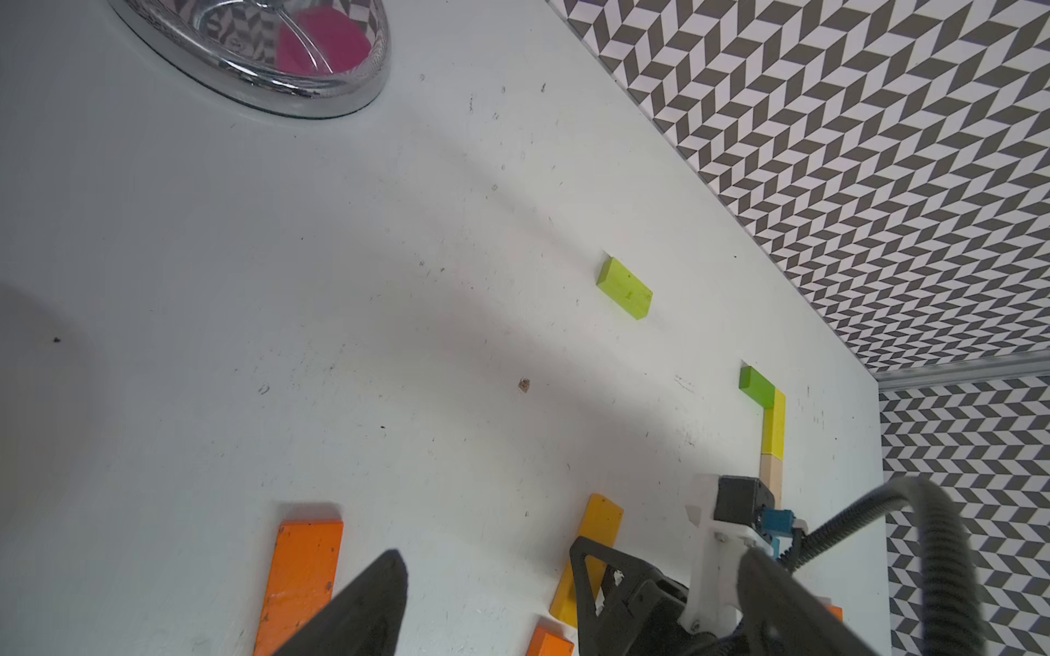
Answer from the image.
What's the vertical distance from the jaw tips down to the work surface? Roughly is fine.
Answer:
~7 inches.
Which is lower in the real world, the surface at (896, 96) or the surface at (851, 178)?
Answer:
The surface at (851, 178).
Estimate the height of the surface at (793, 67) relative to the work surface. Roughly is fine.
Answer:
~6 inches.
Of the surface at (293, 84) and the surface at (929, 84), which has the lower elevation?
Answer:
The surface at (293, 84).
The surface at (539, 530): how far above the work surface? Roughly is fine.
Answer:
~0 inches.
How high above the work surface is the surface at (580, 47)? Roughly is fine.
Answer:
~0 inches.
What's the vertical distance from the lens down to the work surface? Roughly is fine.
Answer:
~10 inches.
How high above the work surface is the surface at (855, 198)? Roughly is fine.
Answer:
~5 inches.
